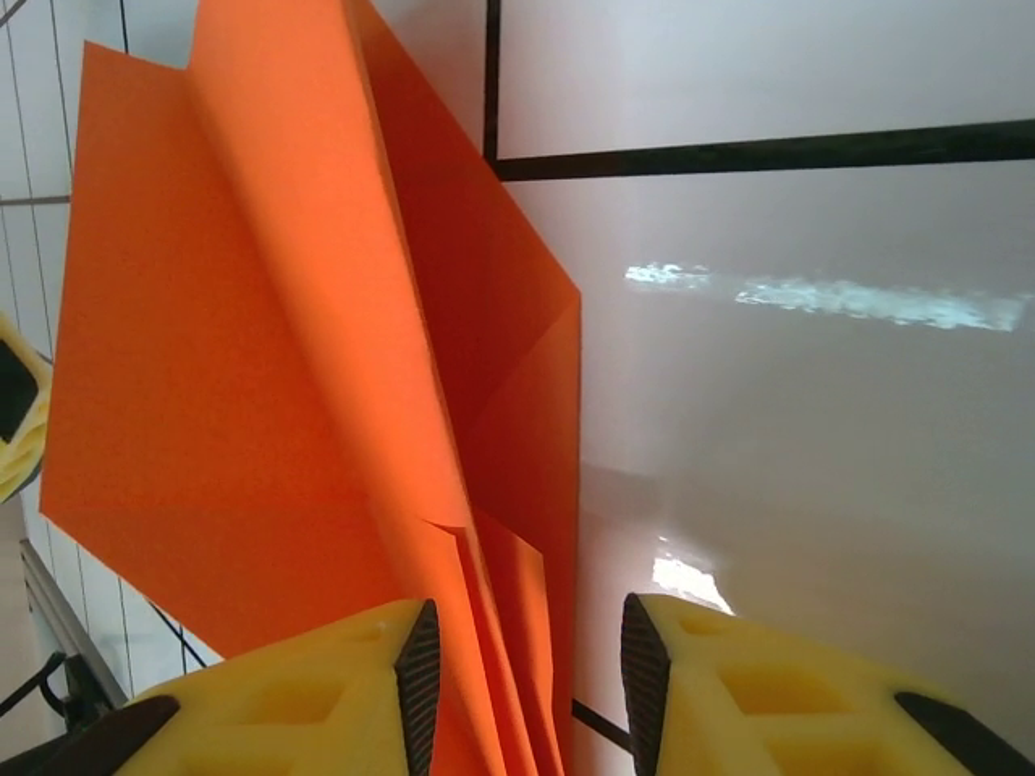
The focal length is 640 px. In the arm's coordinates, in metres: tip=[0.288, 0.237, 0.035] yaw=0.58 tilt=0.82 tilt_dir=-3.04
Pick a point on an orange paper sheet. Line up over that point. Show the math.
Orange paper sheet: pixel (314, 411)
Spot straight below the gripper: (629, 579)
Gap right in the image ≈ -0.073 m
Gap up in the image ≈ 0.026 m
Image right, in the arm's axes = (cos(yaw), sin(yaw)) = (cos(0.58), sin(0.58)) = (0.836, 0.548)
Image up, in the arm's axes = (-sin(yaw), cos(yaw)) = (-0.548, 0.836)
Move = gap right · image right + gap up · image up = -0.073 · (0.836, 0.548) + 0.026 · (-0.548, 0.836) = (-0.075, -0.018) m
Goal = tip + move = (0.288, 0.237) + (-0.075, -0.018) = (0.213, 0.219) m
Length of the move = √((-0.075)² + (-0.018)²) = 0.077 m
Lined up already (within 0.02 m)? 0.077 ≥ 0.02, so no
